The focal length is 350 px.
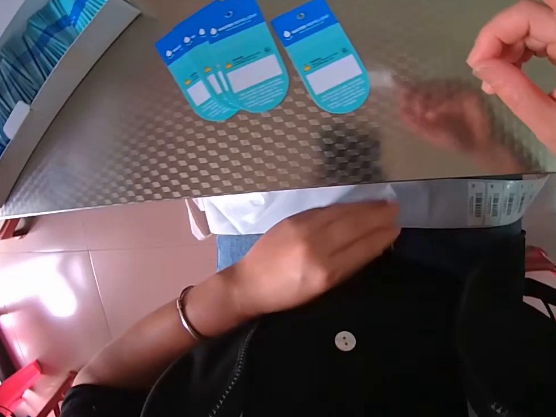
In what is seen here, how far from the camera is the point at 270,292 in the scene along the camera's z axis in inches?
10.37

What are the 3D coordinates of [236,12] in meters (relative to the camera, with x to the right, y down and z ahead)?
(-0.035, -0.155, 0.245)

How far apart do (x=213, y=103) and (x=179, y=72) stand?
0.133ft

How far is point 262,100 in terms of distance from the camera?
26.0 cm

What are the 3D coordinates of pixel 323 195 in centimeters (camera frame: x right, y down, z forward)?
(4.4, -1.2, 33.5)

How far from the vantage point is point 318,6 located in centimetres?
24.2

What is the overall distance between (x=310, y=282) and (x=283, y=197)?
5.34 inches

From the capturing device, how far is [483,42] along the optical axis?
0.140 m

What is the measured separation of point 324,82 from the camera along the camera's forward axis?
0.830 feet

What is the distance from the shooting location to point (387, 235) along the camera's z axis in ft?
0.850

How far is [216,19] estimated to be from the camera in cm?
24.7

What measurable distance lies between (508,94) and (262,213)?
280 millimetres

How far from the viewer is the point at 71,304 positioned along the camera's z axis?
40.76 inches

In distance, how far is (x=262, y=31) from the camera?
248 mm

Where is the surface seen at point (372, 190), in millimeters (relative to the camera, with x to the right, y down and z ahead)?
(92, -17, 329)

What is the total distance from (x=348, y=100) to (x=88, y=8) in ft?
0.798

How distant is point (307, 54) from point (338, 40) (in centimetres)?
2.7

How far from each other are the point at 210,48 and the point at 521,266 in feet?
1.385
